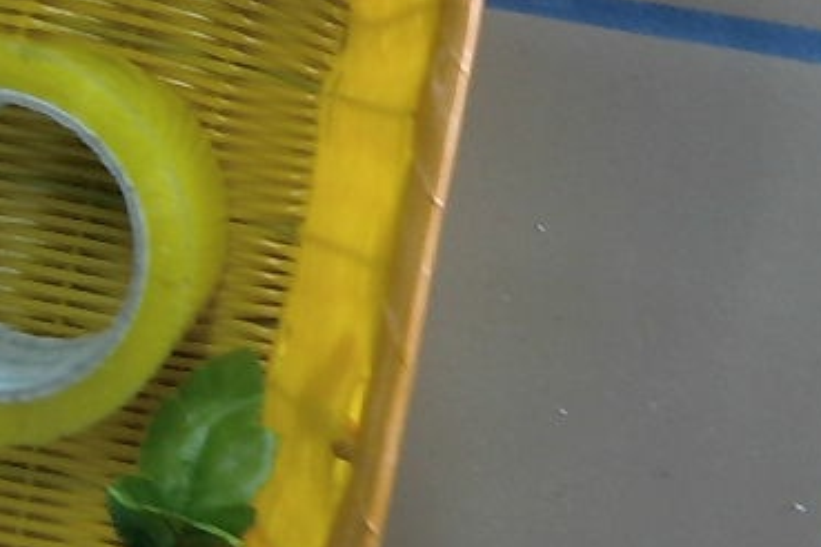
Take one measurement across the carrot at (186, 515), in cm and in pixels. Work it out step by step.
True span ≈ 3.9 cm
Edge pixels: (109, 501), (247, 527)
Apparent span = √((247 - 109)² + (527 - 501)²) = 140 px
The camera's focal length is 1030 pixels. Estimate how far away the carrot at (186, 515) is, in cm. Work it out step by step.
Depth = focal length × true span / apparent span = 1030 × 3.9 / 140 = 28.7 cm
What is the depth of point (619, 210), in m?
0.317
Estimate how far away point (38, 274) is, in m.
0.321
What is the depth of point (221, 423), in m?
0.302
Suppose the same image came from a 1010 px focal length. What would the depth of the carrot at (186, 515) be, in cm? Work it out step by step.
Depth = focal length × true span / apparent span = 1010 × 3.9 / 140 = 28.1 cm
